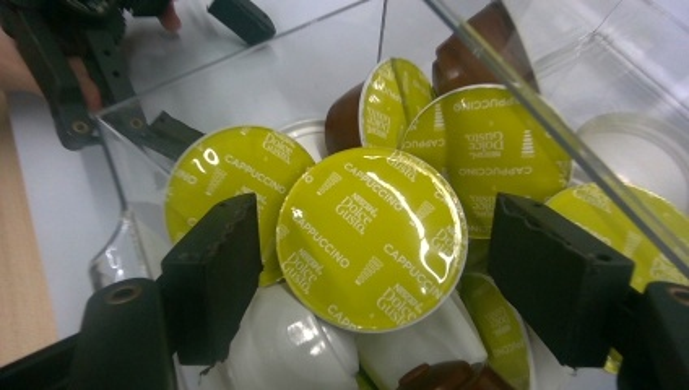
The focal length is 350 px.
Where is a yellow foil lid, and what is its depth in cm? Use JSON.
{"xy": [371, 226], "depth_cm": 9.8}
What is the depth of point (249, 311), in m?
0.10
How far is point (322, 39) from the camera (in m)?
0.25
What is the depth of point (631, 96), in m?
0.23
